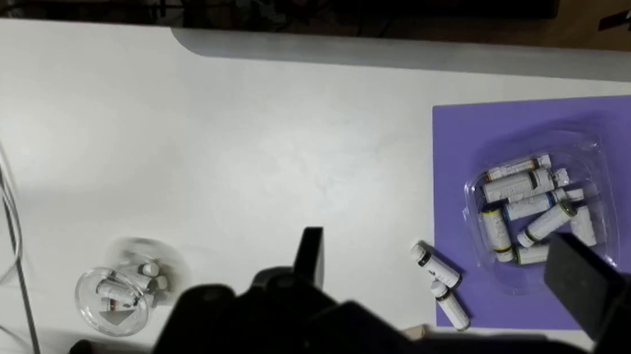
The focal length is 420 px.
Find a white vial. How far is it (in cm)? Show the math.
Pixel: (447, 301)
Edge pixels: (434, 281), (466, 329)
Apparent size = sqrt((466 - 434)**2 + (329 - 281)**2) = 58 px
Real size ~ 8.3 cm
Depth = focal length * real size / apparent size = 420 * 8.3 / 58 = 60.1 cm
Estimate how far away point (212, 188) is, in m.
0.62
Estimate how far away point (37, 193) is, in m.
0.66
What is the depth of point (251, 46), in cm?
54.8
